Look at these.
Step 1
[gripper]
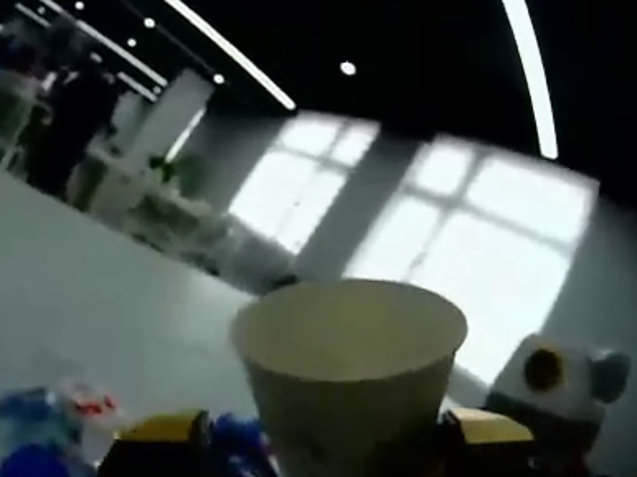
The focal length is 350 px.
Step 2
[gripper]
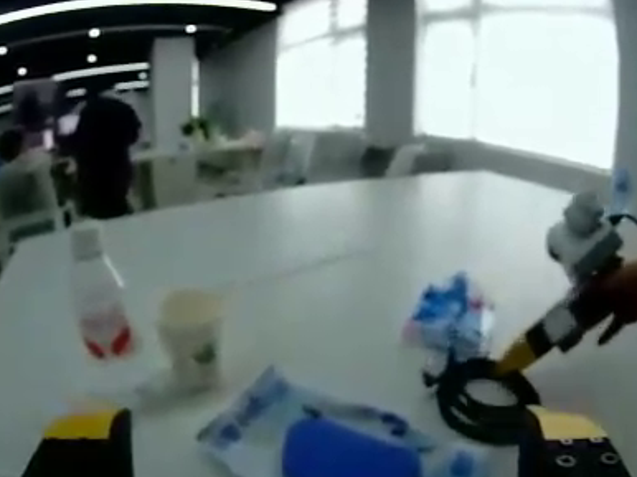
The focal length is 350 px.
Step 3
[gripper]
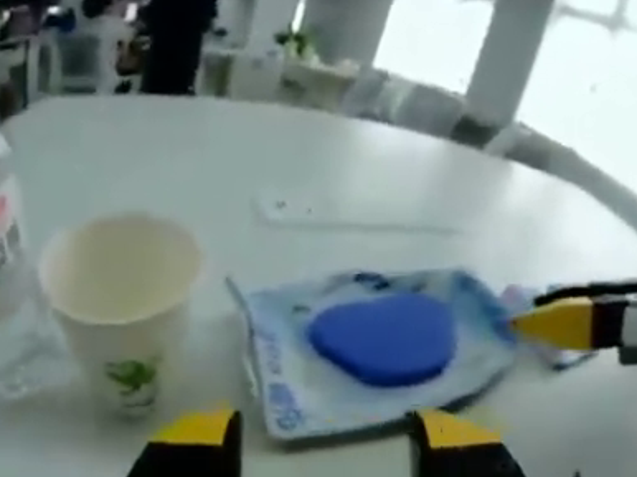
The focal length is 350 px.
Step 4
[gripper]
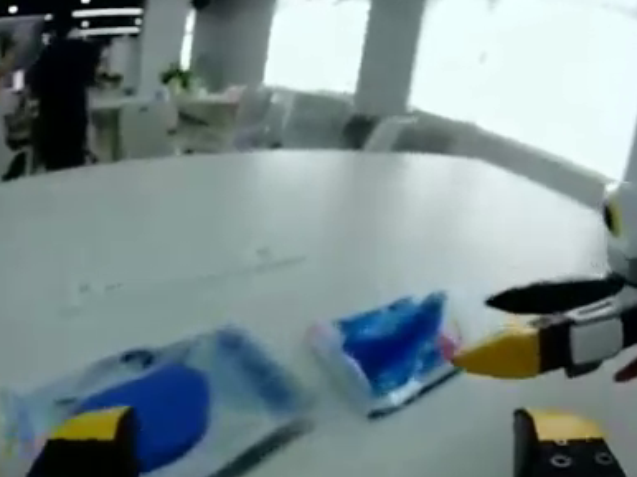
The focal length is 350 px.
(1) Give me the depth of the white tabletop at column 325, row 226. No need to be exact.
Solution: 0.6 m.
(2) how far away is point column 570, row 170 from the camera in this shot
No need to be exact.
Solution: 1.7 m.
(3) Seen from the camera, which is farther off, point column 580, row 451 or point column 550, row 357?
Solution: Point column 550, row 357.
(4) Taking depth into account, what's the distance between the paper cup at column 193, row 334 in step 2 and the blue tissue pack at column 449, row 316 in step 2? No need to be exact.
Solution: 0.3 m.
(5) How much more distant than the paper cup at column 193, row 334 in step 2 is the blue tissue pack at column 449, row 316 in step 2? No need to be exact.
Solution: 0.1 m.
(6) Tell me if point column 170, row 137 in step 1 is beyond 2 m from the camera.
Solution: Yes.
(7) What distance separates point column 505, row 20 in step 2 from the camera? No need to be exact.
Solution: 2.0 m.
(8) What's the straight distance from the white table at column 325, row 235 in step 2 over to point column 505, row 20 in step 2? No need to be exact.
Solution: 2.5 m.
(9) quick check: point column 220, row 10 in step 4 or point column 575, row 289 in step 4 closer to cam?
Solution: Point column 575, row 289 in step 4.
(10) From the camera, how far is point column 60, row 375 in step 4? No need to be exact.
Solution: 0.2 m.
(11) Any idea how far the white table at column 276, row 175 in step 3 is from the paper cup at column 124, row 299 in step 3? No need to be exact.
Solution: 0.3 m.
